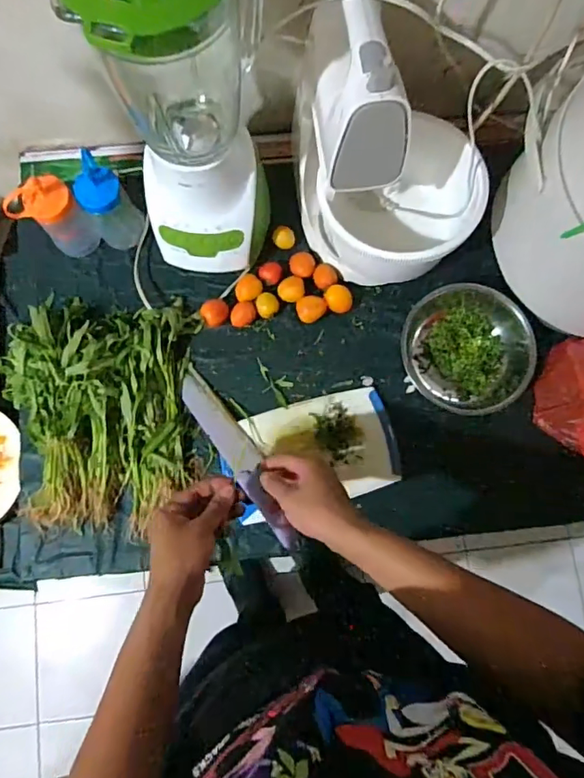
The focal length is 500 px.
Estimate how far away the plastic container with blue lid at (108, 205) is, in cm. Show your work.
Edge pixels: (80, 149), (141, 237)
Physical span: about 15.0 cm
Apparent span = sqrt((141 - 80)^2 + (237 - 149)^2) = 107 px
Depth = focal length * physical span / apparent span = 500 * 15.0 / 107 = 70.1 cm
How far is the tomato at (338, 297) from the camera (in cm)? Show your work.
Edge pixels: (338, 283), (338, 314)
Physical span: about 4.5 cm
Apparent span = 314 - 283 = 31 px
Depth = focal length * physical span / apparent span = 500 * 4.5 / 31 = 72.6 cm
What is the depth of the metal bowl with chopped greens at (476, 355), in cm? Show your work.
Edge pixels: (400, 349), (537, 350)
Physical span: about 19.3 cm
Apparent span = sqrt((537 - 400)^2 + (350 - 349)^2) = 137 px
Depth = focal length * physical span / apparent span = 500 * 19.3 / 137 = 70.4 cm
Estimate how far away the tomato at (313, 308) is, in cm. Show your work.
Edge pixels: (295, 309), (327, 309)
Physical span: about 4.7 cm
Apparent span = 327 - 295 = 32 px
Depth = focal length * physical span / apparent span = 500 * 4.7 / 32 = 73.4 cm
